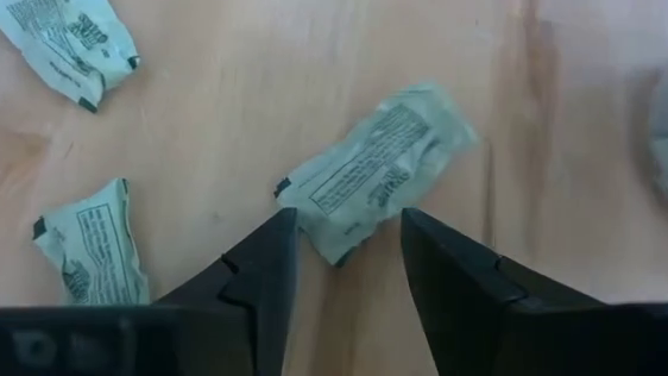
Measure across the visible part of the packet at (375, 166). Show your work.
Actual span ~ 2.7 cm
Edges: (349, 133), (407, 206)
Apparent span = sqrt((407 - 349)**2 + (206 - 133)**2) = 93 px
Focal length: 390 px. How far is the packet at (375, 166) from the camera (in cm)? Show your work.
Distance from the camera = focal length * actual span / apparent span = 390 * 2.7 / 93 = 11.3 cm
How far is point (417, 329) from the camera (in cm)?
10.4
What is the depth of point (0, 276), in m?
0.10
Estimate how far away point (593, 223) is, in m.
0.12
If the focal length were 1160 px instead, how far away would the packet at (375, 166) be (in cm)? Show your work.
Distance from the camera = focal length * actual span / apparent span = 1160 * 2.7 / 93 = 33.7 cm
